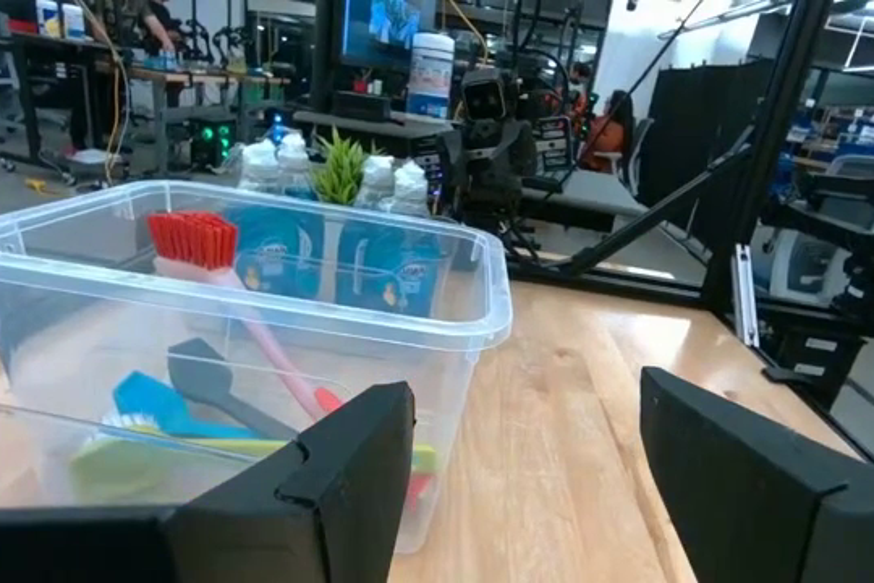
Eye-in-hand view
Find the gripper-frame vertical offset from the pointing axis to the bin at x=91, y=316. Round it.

down by 1 inch

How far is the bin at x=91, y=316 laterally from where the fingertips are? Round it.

left by 7 inches

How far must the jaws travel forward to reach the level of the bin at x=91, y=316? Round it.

4 inches

